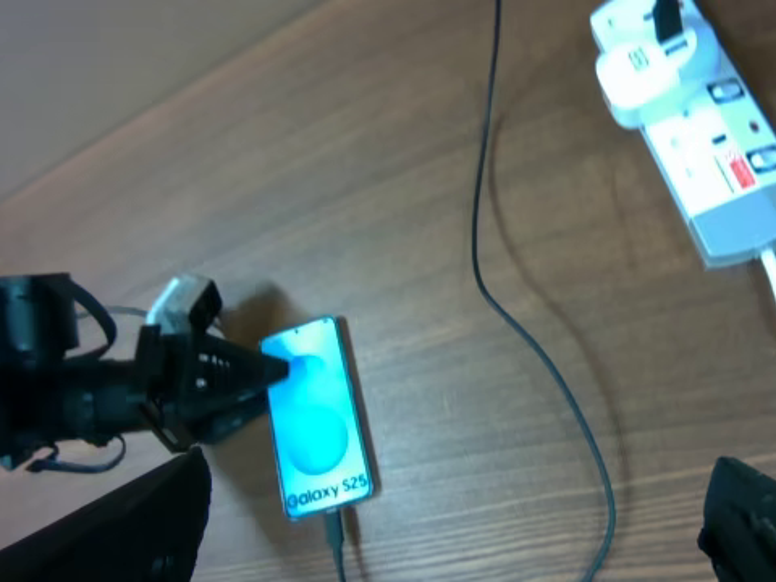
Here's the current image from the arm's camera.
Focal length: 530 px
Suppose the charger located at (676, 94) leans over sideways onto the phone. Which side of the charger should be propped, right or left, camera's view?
Left
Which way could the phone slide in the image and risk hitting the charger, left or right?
Right
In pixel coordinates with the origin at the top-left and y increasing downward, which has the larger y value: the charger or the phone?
The phone
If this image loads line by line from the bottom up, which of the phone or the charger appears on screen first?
The phone
